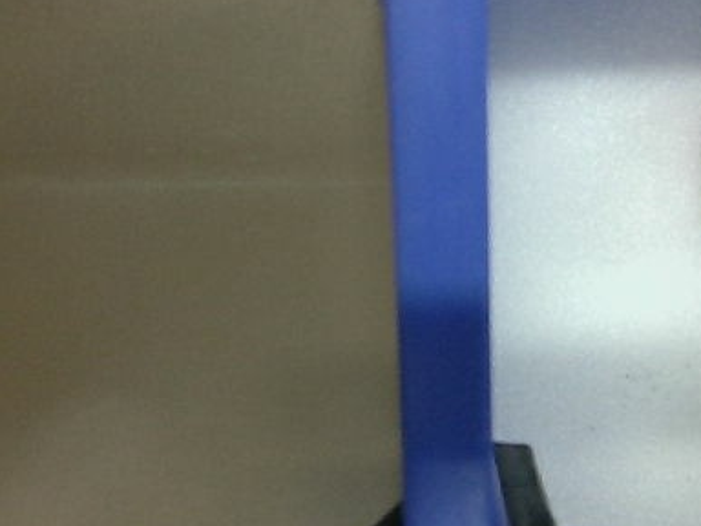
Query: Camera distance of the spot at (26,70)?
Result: About 24.2 cm from the camera.
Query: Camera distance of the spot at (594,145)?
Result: About 21.7 cm from the camera.
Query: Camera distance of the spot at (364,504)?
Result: About 27.2 cm from the camera.
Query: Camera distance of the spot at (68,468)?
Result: About 27.6 cm from the camera.
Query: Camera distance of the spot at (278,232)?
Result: About 25.4 cm from the camera.
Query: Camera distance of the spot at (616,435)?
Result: About 23.9 cm from the camera.
